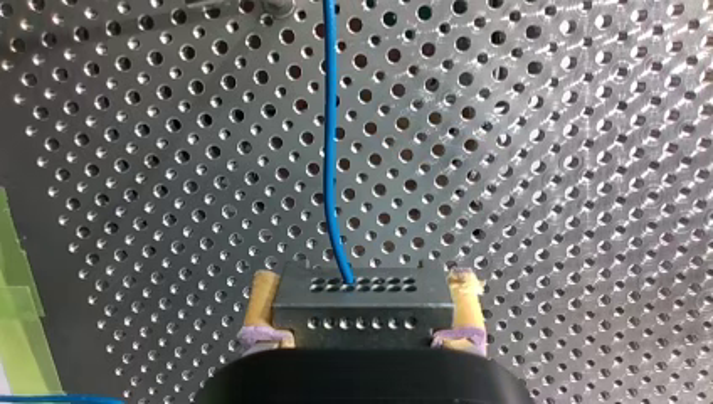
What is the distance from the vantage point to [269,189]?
1.082ft

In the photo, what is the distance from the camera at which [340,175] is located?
0.322 m

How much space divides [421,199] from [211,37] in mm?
160

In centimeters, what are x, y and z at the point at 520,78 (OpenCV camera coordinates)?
(9.6, -8.2, 30.1)

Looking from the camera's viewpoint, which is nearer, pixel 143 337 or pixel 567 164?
pixel 567 164

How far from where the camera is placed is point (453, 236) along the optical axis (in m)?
0.335

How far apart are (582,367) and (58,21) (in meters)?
0.410

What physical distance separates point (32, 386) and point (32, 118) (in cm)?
20.6

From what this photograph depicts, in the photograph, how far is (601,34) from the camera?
0.292 metres

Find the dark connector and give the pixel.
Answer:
[348, 307]

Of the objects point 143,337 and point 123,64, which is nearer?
point 123,64

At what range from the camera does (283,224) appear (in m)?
0.334

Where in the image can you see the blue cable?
(332, 127)

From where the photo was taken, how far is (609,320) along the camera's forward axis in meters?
0.353

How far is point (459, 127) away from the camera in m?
0.311

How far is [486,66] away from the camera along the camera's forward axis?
29.9 cm

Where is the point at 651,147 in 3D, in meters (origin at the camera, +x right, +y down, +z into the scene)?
(0.180, -0.042, 0.312)

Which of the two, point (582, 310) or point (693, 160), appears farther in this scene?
point (582, 310)

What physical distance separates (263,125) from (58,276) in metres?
0.182
